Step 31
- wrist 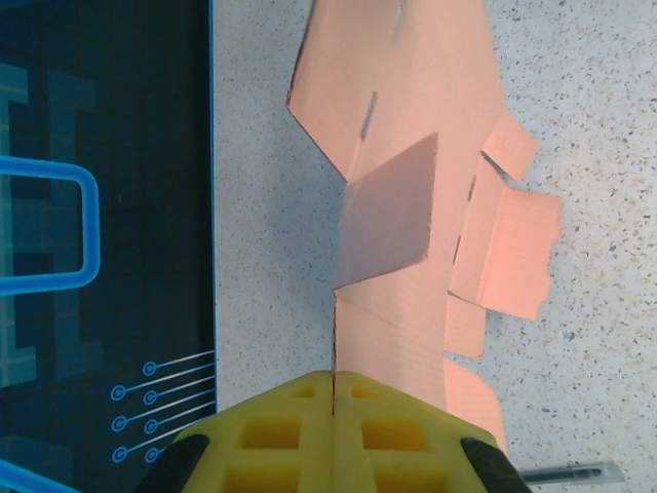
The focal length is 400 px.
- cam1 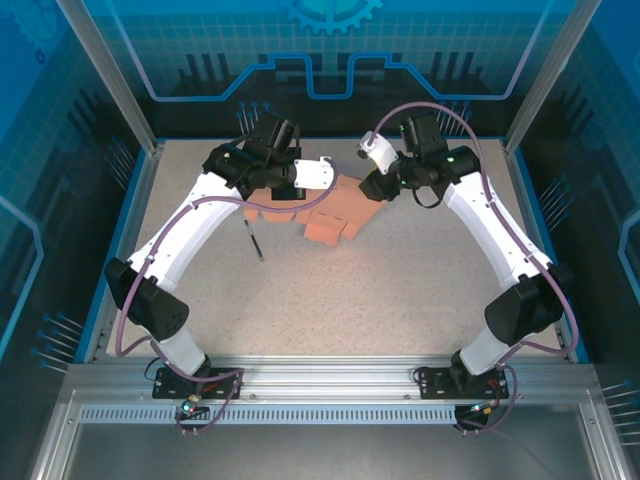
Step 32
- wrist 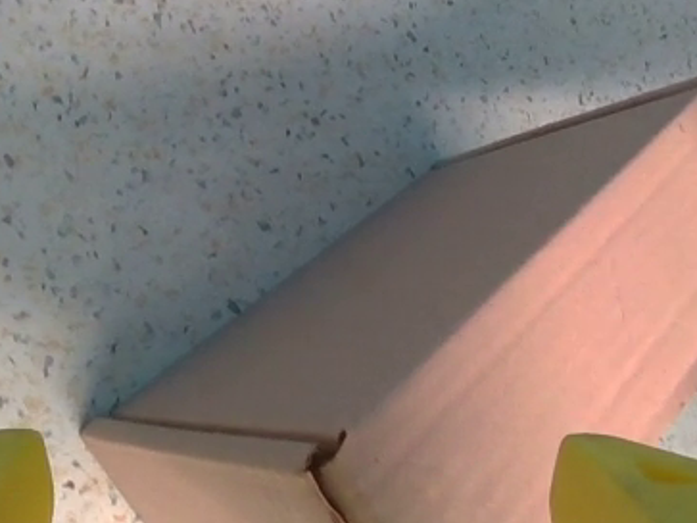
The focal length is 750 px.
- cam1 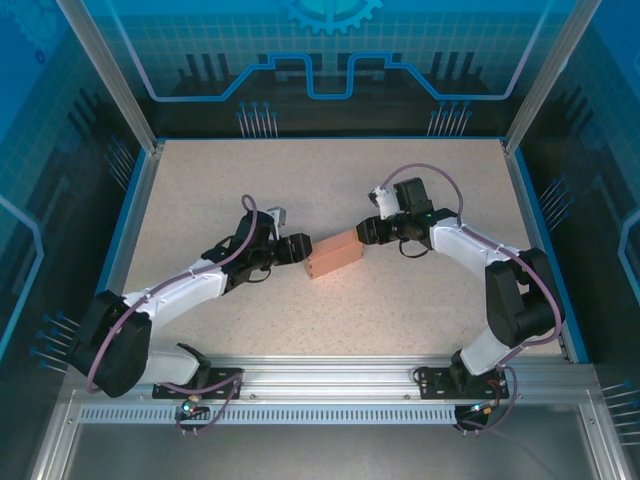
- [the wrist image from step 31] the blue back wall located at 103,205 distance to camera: 452mm
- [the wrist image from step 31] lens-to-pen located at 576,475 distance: 304mm
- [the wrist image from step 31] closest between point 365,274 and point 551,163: point 365,274
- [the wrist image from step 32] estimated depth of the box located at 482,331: 134mm
